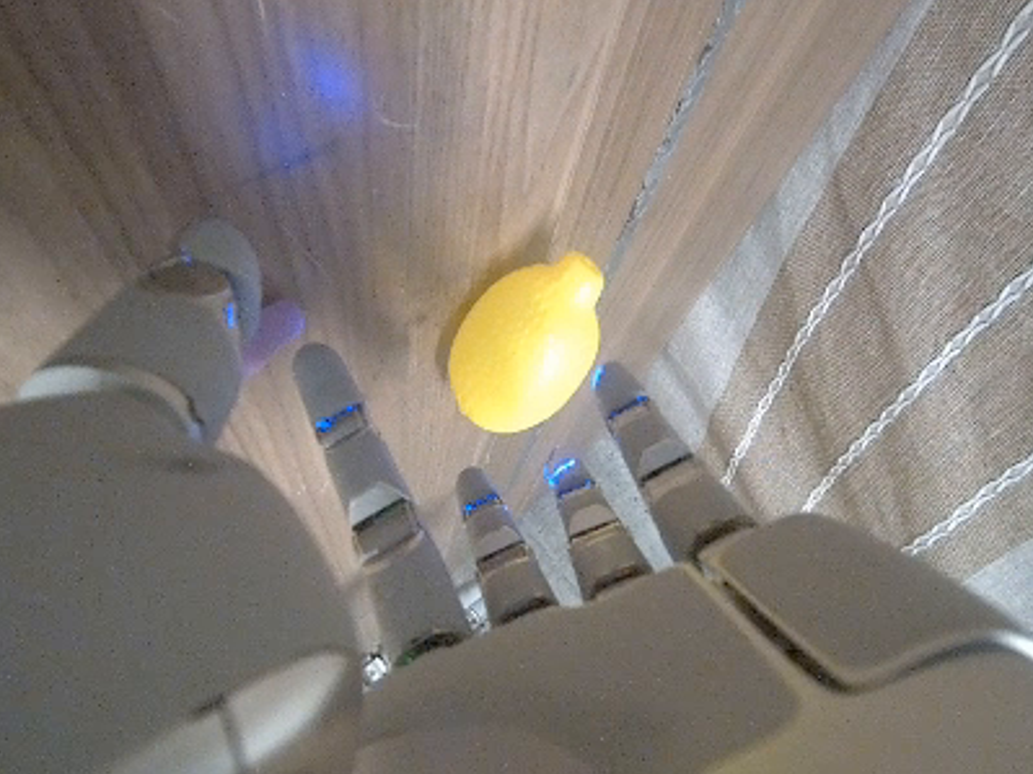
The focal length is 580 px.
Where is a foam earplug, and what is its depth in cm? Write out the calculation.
Location: (524, 345)
Edge pixels: (464, 416), (597, 264)
Size in the image = √((597 − 464)² + (416 − 264)²) = 202 px
Physical size ≈ 8.0 cm
Depth = focal length × physical size ÷ size in the image = 580 × 8.0 ÷ 202 = 23.0 cm
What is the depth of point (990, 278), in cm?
43.1
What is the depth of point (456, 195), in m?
0.19
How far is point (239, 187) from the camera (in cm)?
12.7
